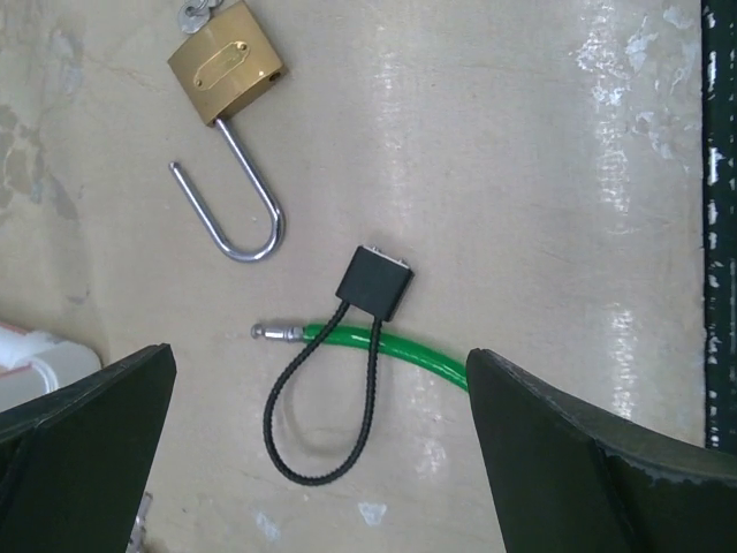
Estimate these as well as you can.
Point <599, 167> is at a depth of 261 millimeters.
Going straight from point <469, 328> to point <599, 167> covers 108 millimeters.
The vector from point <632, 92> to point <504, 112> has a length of 63 millimeters.
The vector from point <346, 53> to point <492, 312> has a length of 165 millimeters.
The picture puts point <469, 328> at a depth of 279 millimeters.
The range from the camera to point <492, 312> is 276 millimeters.
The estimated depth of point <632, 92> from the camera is 256 millimeters.
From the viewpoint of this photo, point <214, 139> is 292 millimeters away.
